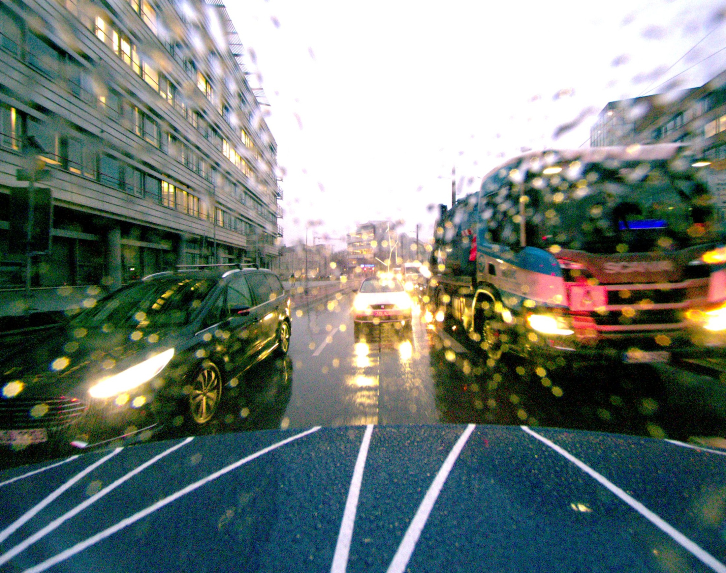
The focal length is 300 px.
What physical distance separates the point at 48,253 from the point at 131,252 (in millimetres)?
9689

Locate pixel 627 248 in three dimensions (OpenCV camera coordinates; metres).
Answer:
(3.23, -0.46, 3.56)

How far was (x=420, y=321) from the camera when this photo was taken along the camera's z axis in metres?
9.98

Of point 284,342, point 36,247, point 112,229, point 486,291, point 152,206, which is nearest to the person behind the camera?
point 486,291

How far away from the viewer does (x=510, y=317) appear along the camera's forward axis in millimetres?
3962

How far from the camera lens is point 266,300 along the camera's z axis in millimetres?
5493

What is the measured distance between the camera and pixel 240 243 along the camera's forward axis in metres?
30.6

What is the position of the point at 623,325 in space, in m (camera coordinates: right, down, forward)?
(2.88, 0.43, 3.26)

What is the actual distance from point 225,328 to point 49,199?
377 inches

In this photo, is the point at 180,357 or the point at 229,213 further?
the point at 229,213

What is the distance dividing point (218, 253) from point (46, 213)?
60.5 feet

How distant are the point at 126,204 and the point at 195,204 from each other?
7227 millimetres

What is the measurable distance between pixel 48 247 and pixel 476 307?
11924mm

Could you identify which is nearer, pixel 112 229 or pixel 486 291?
pixel 486 291

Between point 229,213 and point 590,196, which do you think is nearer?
point 590,196

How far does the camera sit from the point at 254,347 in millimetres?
4477

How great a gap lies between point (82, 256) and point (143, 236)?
4129mm

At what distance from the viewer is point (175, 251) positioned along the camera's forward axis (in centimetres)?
2104

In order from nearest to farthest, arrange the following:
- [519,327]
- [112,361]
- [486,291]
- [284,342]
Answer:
[112,361] → [519,327] → [486,291] → [284,342]

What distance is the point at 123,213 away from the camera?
592 inches

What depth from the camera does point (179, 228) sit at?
19811 mm

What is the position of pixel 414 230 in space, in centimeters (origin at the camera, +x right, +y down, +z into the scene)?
(891, -965, 5133)

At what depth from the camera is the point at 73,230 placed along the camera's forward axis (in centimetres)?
1386
